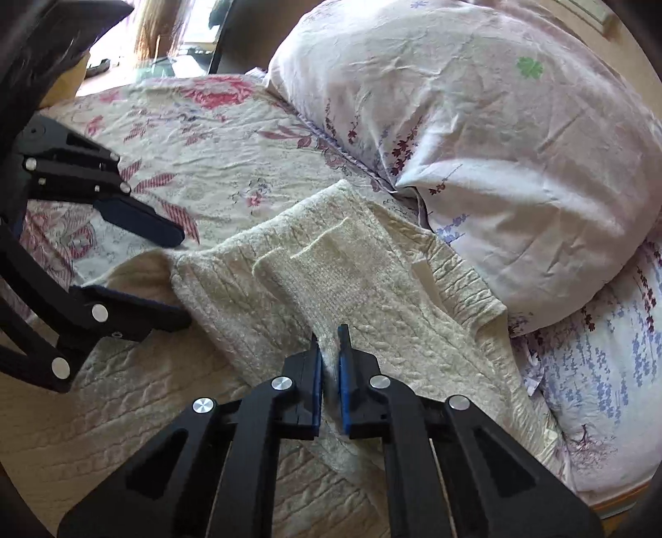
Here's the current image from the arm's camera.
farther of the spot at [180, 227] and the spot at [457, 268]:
the spot at [457, 268]
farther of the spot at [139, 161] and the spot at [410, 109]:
the spot at [410, 109]
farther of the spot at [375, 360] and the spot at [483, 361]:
the spot at [483, 361]
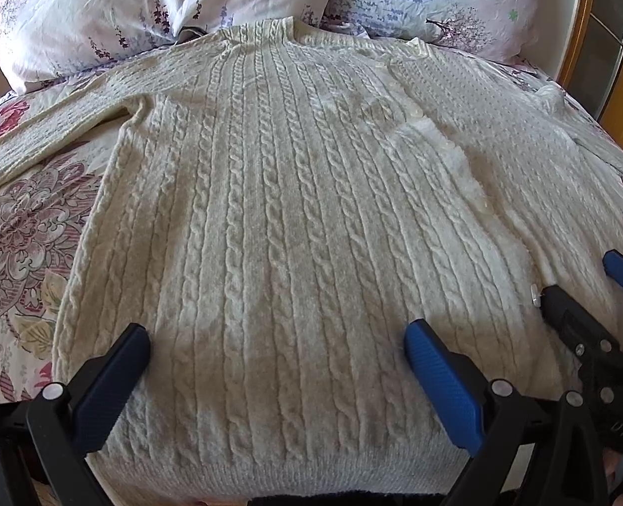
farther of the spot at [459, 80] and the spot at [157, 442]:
the spot at [459, 80]
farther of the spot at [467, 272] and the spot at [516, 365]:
the spot at [467, 272]
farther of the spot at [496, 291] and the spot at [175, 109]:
the spot at [175, 109]
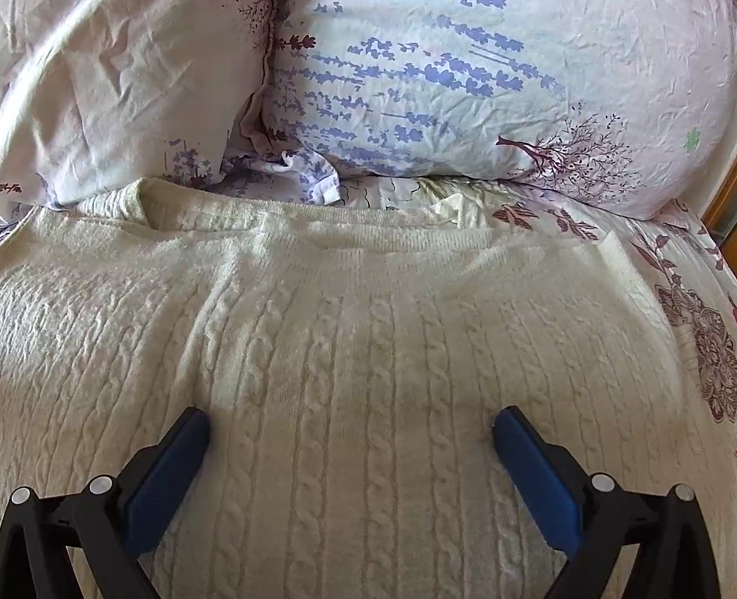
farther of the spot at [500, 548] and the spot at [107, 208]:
the spot at [107, 208]
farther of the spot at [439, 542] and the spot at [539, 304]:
the spot at [539, 304]
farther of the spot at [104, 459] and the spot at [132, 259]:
the spot at [132, 259]
